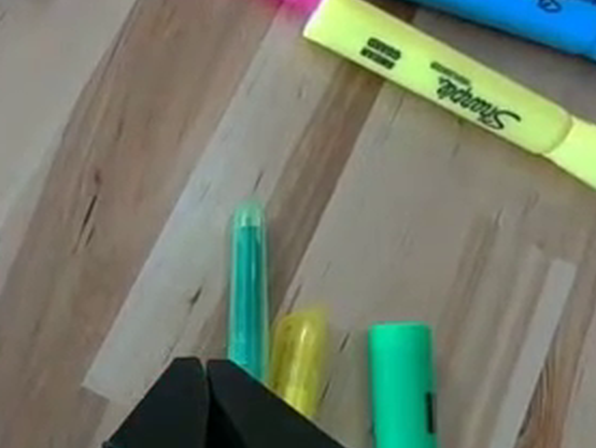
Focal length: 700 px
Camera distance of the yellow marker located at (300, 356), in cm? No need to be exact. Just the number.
22
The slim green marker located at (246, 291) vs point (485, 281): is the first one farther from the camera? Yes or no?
no
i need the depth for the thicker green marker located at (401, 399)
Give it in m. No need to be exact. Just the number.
0.22
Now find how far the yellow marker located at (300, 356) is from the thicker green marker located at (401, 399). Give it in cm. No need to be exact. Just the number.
3
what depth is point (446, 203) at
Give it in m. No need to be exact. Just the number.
0.25
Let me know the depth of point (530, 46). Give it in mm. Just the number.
281
